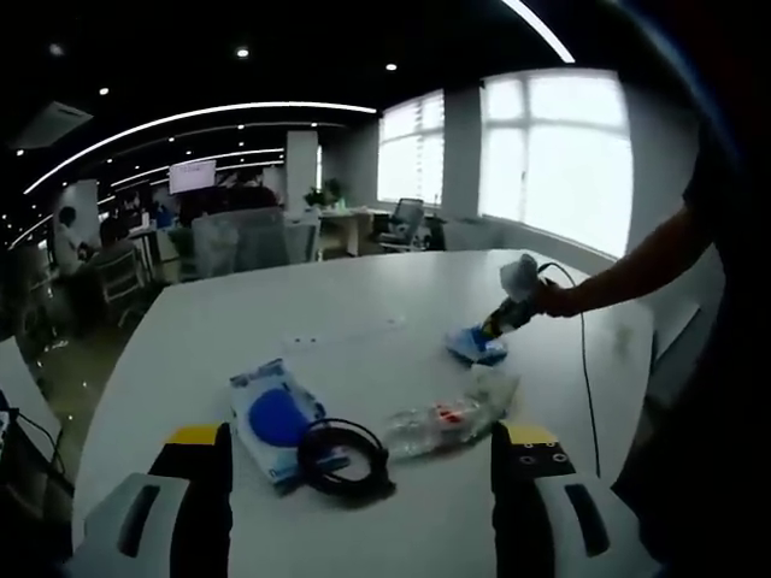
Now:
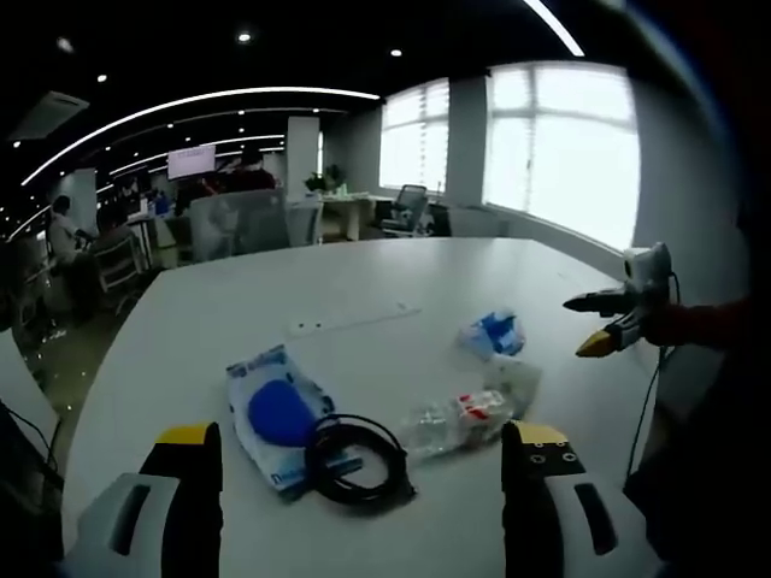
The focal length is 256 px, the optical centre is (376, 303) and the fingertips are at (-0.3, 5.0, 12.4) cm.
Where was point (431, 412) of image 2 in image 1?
[410, 417]
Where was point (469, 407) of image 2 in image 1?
[445, 412]
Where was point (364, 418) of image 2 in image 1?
[351, 422]
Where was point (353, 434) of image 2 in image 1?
[341, 436]
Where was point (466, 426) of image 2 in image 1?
[439, 430]
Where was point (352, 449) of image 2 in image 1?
[339, 449]
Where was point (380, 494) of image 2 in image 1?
[362, 486]
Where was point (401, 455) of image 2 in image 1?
[383, 454]
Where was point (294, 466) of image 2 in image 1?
[288, 462]
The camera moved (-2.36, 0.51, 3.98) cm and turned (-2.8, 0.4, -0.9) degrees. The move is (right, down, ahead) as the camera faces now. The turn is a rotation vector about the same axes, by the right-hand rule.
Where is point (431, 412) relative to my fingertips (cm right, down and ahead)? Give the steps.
Match in image 1: (410, 417)
Lens distortion: too large to triangulate
Depth by eye ≈ 27.1 cm
Right of the camera ≈ 6.4 cm
Down from the camera ≈ 12.5 cm
From the fingertips = (right, down, depth) − fingertips = (6.4, 12.5, 27.1) − (-0.3, 5.0, 12.4) = (6.7, 7.5, 14.7) cm
If I closed now, would that point be between the fingertips? no
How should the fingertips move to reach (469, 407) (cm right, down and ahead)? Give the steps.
Match in image 1: (445, 412)
Lens distortion: too large to triangulate
Depth by eye ≈ 25.5 cm
Right of the camera ≈ 10.3 cm
Down from the camera ≈ 11.6 cm
From the fingertips = (right, down, depth) − fingertips = (10.3, 11.6, 25.5) − (-0.3, 5.0, 12.4) = (10.6, 6.6, 13.1) cm
If I closed now, would that point be between the fingertips? no
